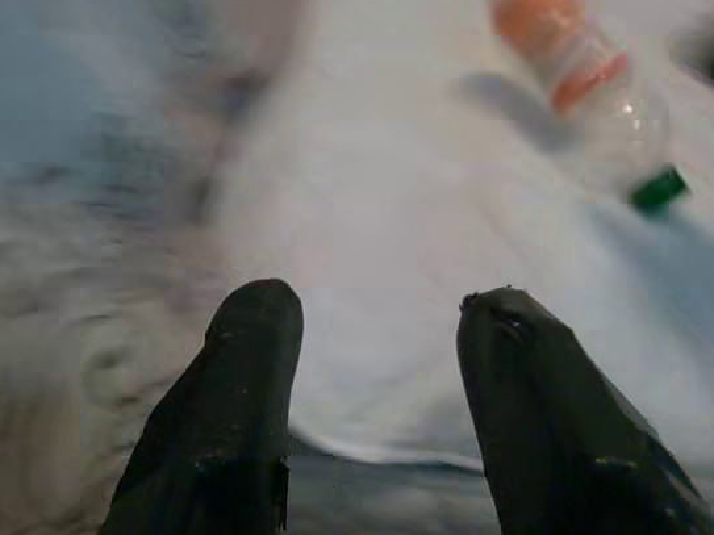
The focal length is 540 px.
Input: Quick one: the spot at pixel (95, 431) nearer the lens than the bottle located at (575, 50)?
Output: Yes
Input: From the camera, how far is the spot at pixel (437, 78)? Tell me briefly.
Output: Estimated at 43.8 cm.
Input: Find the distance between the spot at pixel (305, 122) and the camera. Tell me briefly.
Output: 40.2 cm.
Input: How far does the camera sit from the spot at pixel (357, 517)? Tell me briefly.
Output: 37.2 cm or so.
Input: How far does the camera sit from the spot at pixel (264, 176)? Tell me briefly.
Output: The spot at pixel (264, 176) sits about 37.4 cm away.
